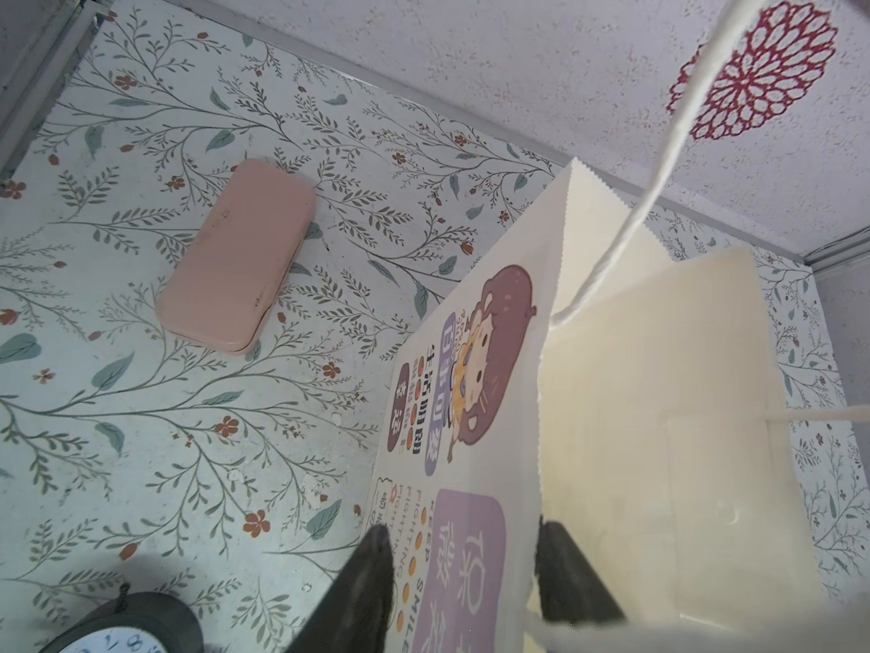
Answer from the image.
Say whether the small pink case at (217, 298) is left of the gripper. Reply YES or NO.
YES.
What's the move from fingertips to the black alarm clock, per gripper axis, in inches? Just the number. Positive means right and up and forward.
-7.9, -6.8, +2.7
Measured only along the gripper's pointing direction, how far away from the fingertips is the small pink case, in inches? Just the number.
8.8
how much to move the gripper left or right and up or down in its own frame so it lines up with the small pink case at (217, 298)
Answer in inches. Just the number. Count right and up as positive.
-7.9, -1.0
